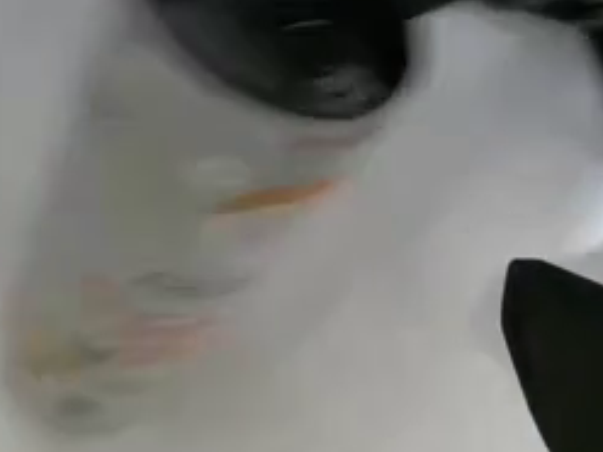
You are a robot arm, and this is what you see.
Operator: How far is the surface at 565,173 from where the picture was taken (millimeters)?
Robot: about 408 mm
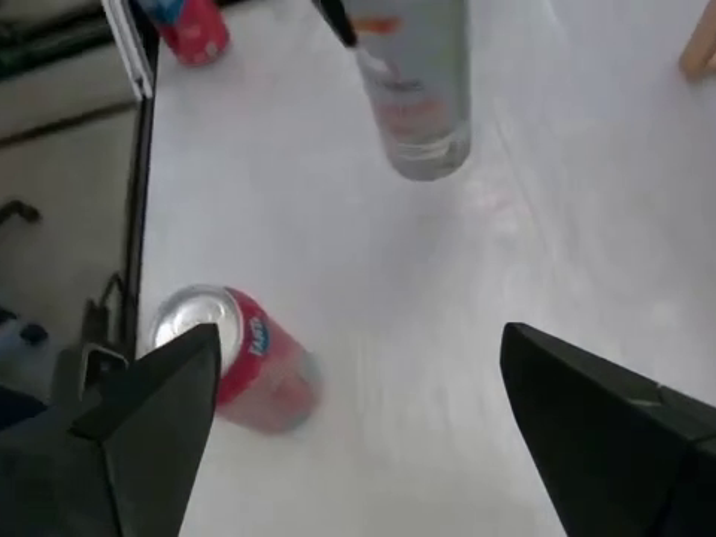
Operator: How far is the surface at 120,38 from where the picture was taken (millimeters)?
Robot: about 491 mm
